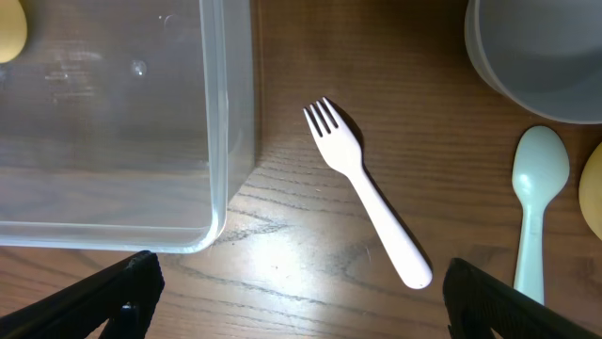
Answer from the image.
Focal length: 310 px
After the wrist spins the camera half a turn around its viewing axis, where would the white fork @ 367,201 be relative to the pale green spoon @ 536,201: right or left?
=> right
To grab the white fork @ 367,201, should the operator jog the gripper to the right or left, as seen in the camera image?
=> right
If we cropped this photo down to only its left half, would the pale green spoon @ 536,201 still be in it?
=> no
